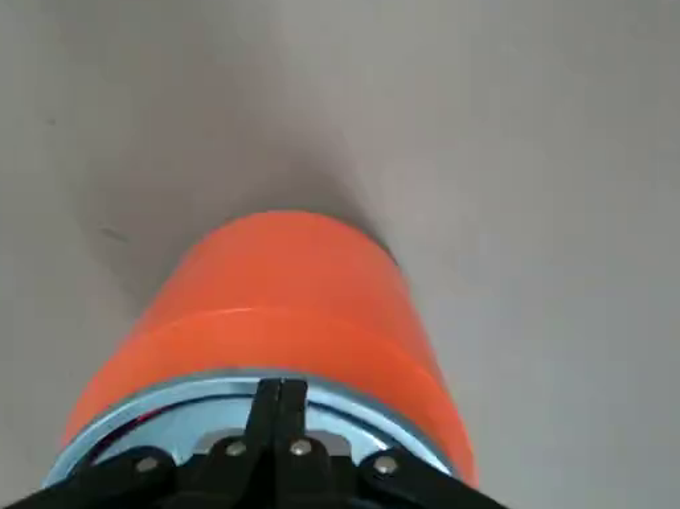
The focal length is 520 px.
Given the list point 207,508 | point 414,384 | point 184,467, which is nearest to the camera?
point 207,508

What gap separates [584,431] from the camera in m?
0.418

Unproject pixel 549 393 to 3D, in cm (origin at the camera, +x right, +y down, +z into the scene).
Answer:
(16.1, 10.7, 40.6)

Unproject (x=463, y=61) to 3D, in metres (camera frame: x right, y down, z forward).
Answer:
(0.079, -0.124, 0.329)

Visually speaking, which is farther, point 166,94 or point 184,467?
point 166,94

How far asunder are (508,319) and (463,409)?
0.264ft

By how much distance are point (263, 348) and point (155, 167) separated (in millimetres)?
215

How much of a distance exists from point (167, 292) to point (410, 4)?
0.748ft

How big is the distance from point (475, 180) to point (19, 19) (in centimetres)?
31.3

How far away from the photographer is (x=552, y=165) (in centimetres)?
35.3

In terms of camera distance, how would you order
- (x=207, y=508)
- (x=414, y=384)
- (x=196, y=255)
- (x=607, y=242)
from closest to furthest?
(x=207, y=508)
(x=414, y=384)
(x=196, y=255)
(x=607, y=242)

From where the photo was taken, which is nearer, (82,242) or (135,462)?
(135,462)

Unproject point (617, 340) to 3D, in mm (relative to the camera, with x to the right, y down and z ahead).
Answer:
(207, 64, 396)

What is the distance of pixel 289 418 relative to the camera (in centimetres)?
12.7

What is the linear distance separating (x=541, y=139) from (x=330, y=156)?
14.2cm

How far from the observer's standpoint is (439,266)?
1.214ft

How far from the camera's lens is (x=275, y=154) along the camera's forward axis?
0.340 m

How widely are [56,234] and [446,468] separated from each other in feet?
1.009

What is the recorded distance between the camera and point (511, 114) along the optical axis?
34.1 cm

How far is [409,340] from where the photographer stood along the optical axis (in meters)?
0.214

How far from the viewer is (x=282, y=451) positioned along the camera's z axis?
0.111 meters

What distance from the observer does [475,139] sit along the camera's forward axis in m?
0.345

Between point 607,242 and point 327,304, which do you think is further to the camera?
point 607,242
